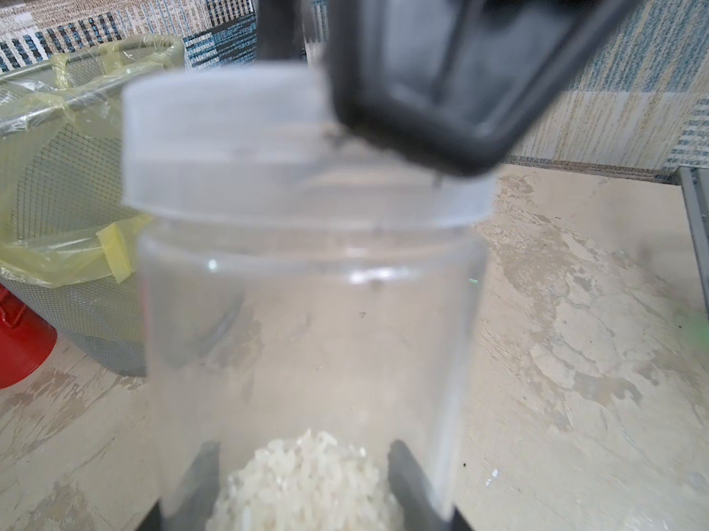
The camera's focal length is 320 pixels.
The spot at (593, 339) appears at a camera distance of 36.3 centimetres.
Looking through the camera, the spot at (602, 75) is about 52.8 centimetres away.
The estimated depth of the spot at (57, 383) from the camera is 34.8 centimetres.
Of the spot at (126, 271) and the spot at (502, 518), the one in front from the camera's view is the spot at (126, 271).
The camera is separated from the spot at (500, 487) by 28.2 centimetres.
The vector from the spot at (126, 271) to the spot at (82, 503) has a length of 21.7 centimetres.
